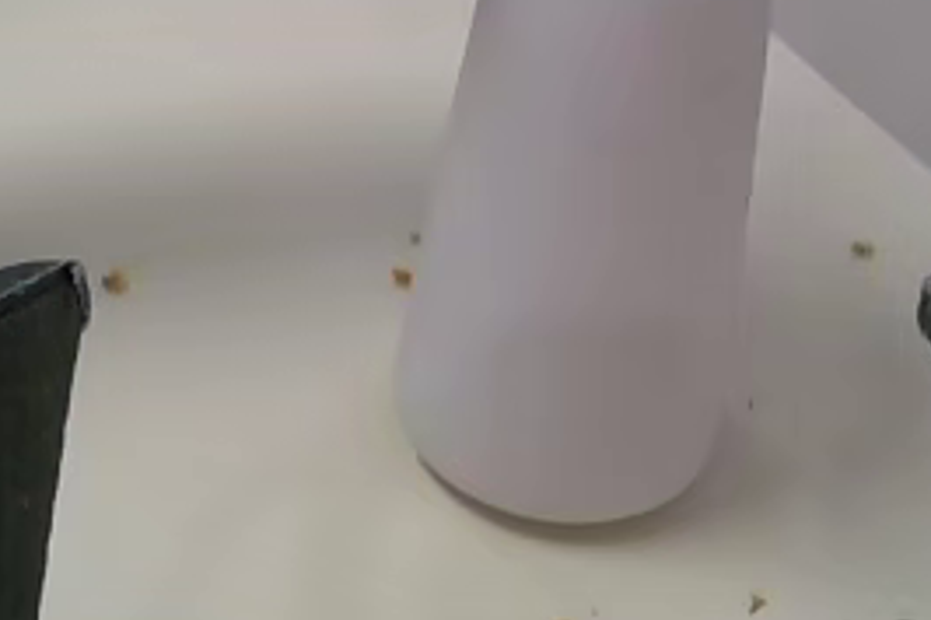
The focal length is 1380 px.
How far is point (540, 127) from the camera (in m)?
0.27
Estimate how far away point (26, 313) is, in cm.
8.9
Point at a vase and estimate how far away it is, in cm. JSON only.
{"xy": [568, 387], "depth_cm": 30.0}
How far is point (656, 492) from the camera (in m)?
0.33
